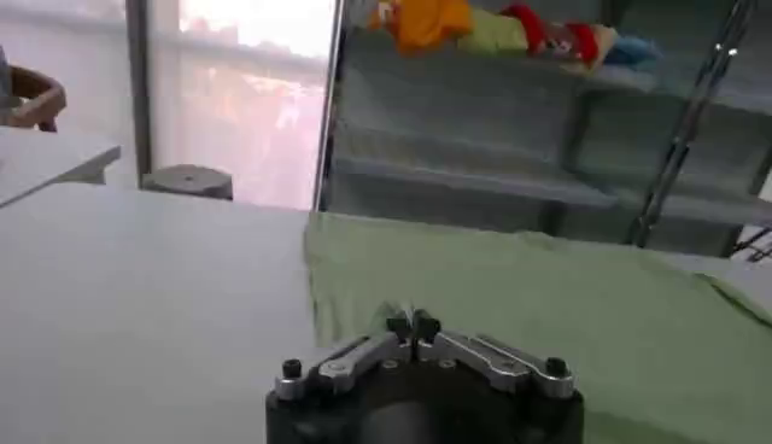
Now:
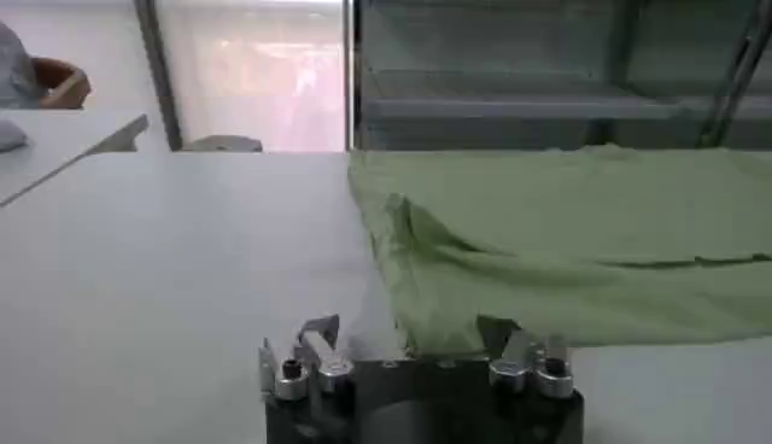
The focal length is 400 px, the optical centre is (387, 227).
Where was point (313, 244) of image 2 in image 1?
[261, 301]
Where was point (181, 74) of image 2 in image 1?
[162, 100]
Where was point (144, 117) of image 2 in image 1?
[117, 149]
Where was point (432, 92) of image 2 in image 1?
[401, 155]
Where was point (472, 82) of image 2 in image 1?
[439, 150]
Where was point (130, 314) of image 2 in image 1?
[79, 354]
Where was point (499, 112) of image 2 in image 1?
[460, 182]
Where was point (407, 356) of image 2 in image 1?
hidden
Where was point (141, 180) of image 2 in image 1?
[108, 217]
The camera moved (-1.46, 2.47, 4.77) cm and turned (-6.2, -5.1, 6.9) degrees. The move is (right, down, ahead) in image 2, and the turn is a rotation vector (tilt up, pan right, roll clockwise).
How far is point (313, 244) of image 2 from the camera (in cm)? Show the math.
In image 1: (261, 301)
Lens distortion: small
Corrected for the turn = (261, 301) rotated by (6.2, 5.1, -6.9) degrees = (308, 268)
Shift in y = 268 - 244 = 24 px
Pixels from centre = 268 - 227 = 41 px
Depth = (focal length · move down - pixels from centre · move ahead) / shift = (400 · 2.47 - 41 · 4.77) / 24 = (988 - 195.57) / 24 = 792.43 / 24 = 33.0 cm
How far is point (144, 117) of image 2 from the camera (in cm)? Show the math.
In image 1: (117, 149)
Lens distortion: small
Corrected for the turn = (117, 149) rotated by (6.2, 5.1, -6.9) degrees = (151, 139)
Shift in y = 139 - 117 = 22 px
Pixels from centre = 139 - 227 = -88 px
Depth = (focal length · move down - pixels from centre · move ahead) / shift = (400 · 2.47 - (-88) · 4.77) / 22 = (988 - (-419.76)) / 22 = 1407.76 / 22 = 64.0 cm
